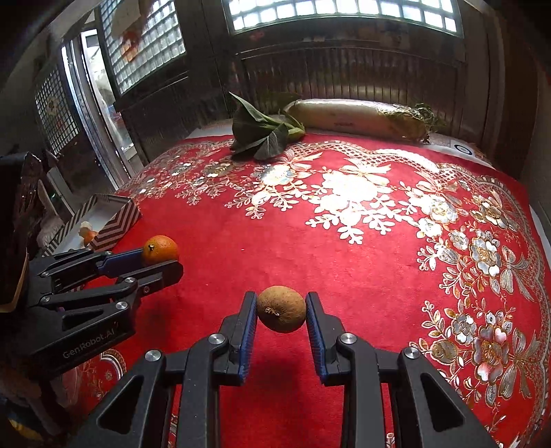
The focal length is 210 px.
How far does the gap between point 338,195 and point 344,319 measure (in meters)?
0.14

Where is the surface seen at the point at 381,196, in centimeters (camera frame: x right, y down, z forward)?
(11.9, -5.5, 21.8)

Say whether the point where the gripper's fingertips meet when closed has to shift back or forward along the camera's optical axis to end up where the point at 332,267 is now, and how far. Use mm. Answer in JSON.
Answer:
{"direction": "forward", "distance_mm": 44}

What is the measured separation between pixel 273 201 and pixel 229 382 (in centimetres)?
20.7

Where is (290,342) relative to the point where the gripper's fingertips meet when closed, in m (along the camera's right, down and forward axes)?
(0.008, 0.032, 0.008)

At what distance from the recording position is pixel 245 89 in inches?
20.80

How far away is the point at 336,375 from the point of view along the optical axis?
0.06 m

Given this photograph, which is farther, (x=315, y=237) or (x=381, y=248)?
(x=315, y=237)

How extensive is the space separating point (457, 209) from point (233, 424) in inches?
12.00

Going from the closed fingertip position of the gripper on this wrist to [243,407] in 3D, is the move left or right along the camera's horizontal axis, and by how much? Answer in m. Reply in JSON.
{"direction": "left", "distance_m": 0.024}

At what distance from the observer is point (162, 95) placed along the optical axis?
64.2 cm

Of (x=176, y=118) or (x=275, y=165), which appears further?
(x=176, y=118)

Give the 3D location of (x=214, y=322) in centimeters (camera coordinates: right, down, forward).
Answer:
(-5.1, 6.1, 15.7)

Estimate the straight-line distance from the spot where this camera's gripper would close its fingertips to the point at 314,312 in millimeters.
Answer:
35

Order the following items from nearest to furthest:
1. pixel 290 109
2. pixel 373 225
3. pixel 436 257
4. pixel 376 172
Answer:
pixel 436 257 → pixel 373 225 → pixel 376 172 → pixel 290 109

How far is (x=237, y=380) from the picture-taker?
0.211ft

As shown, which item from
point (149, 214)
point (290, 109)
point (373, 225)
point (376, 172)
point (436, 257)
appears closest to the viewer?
point (436, 257)

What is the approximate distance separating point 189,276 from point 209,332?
0.06 metres

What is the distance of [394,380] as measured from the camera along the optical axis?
0.06m

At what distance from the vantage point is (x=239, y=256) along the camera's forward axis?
0.651ft

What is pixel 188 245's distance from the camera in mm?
221

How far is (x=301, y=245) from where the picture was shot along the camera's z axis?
7.65 inches

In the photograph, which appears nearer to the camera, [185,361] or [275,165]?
[185,361]

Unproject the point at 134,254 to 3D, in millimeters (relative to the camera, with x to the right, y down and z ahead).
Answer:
(-118, 8, 147)

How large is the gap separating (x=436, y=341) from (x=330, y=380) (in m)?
0.11

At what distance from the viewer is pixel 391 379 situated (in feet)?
0.20

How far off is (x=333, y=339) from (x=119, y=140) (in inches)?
90.16
